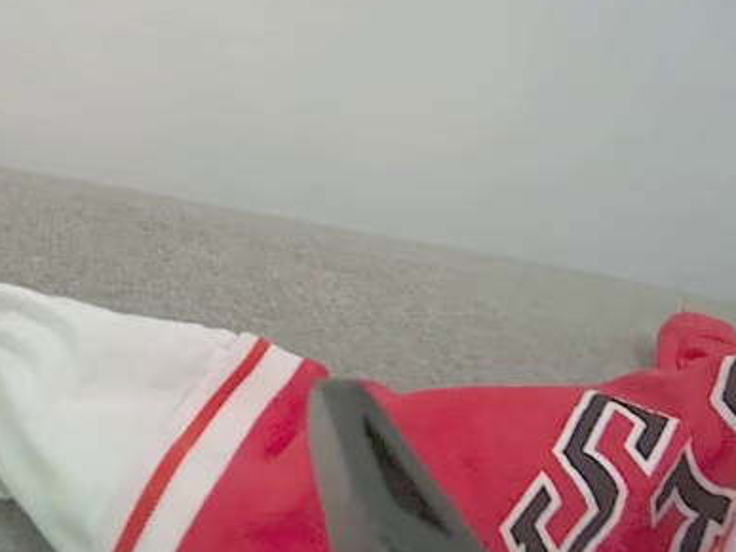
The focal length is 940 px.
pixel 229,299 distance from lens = 32.1 centimeters
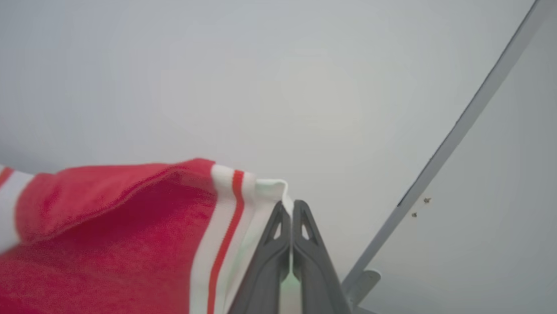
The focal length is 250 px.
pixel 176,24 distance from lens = 28.0 centimeters
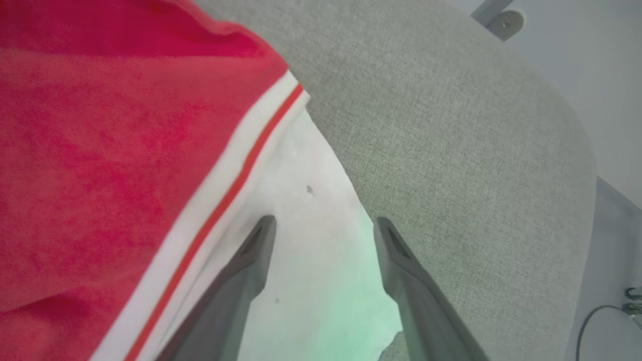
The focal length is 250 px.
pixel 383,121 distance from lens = 15.6 centimeters
